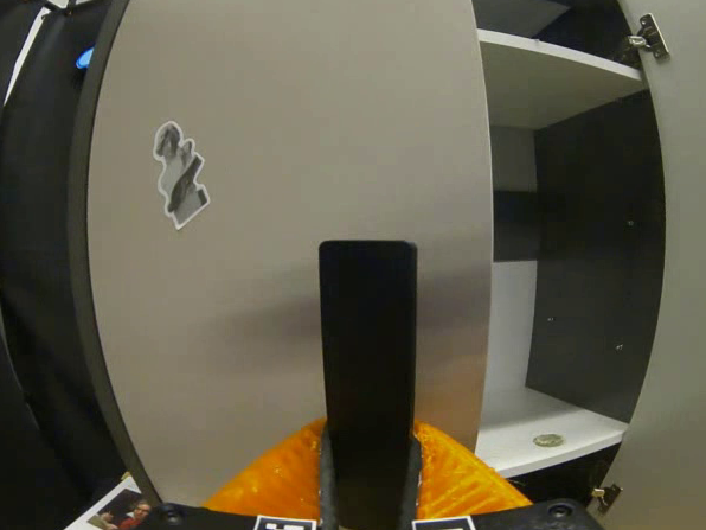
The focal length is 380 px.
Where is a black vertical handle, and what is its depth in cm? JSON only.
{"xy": [368, 269], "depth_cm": 11.2}
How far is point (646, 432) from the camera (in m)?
0.260
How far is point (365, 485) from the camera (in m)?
0.114
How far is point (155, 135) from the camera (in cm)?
17.3
